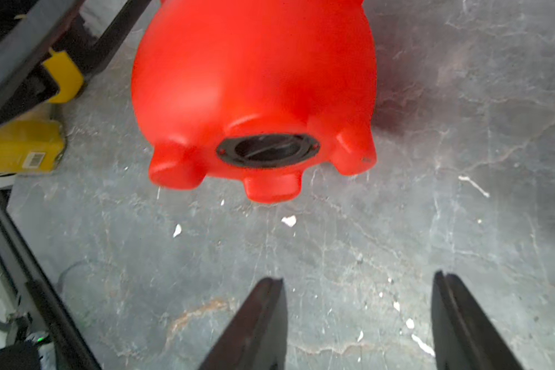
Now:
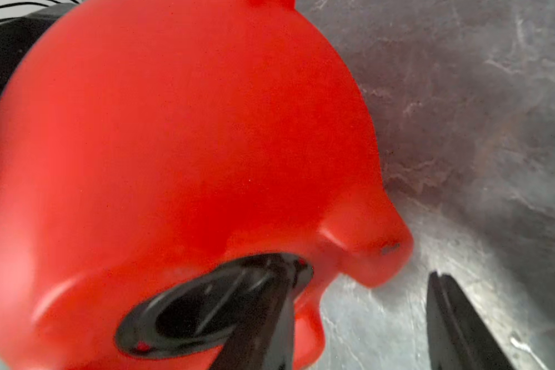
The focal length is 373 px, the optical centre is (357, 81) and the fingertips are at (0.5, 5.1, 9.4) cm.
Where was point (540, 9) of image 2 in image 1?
out of view
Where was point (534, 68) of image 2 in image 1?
[471, 25]
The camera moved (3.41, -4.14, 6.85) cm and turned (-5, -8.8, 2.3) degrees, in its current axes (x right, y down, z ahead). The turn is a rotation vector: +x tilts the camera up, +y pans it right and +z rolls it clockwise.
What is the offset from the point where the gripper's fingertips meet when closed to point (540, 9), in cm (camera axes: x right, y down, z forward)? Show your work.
Same point in image 1: out of view, so can't triangulate
Depth ~ 10.3 cm
Right of the camera = (x - centre x) * depth / focal length = (540 - 357) * 10.3 / 373 = 5.1 cm
Down from the camera = (y - centre y) * depth / focal length = (9 - 81) * 10.3 / 373 = -2.0 cm
Offset = (right, down, depth) - fingertips = (5.1, -2.0, 10.3) - (0.5, 5.1, 9.4) = (4.6, -7.1, 0.9) cm
Between the fingers? no
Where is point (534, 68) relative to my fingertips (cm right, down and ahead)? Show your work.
Same point in image 1: (471, 25)
Lens distortion: small, but non-square pixels can throw off triangulation
Depth ~ 10.3 cm
Right of the camera = (x - centre x) * depth / focal length = (534 - 357) * 10.3 / 373 = 4.9 cm
Down from the camera = (y - centre y) * depth / focal length = (68 - 81) * 10.3 / 373 = -0.4 cm
Offset = (right, down, depth) - fingertips = (4.9, -0.4, 10.3) - (0.5, 5.1, 9.4) = (4.4, -5.5, 0.9) cm
Between the fingers? no
